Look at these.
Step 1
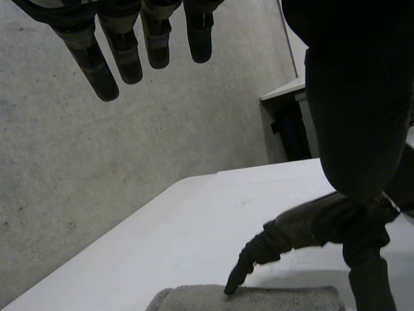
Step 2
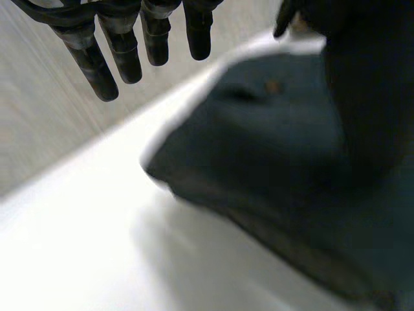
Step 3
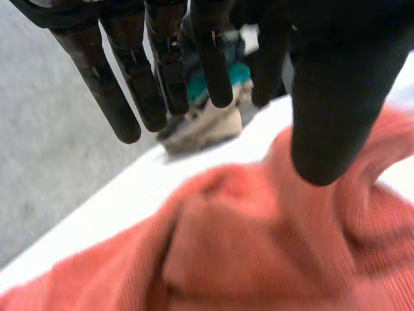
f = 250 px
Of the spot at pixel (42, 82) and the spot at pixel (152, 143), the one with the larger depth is the spot at pixel (152, 143).
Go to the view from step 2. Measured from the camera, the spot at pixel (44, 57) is 0.527m away.
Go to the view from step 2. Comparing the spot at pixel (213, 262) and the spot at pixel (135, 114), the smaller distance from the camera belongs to the spot at pixel (213, 262).
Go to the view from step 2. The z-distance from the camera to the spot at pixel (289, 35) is 0.645m.
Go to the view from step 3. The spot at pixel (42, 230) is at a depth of 0.596m.
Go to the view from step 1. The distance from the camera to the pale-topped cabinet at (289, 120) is 1.890m.
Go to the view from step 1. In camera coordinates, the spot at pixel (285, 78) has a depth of 2.280m.
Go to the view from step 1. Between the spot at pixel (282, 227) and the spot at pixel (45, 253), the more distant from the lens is the spot at pixel (45, 253).
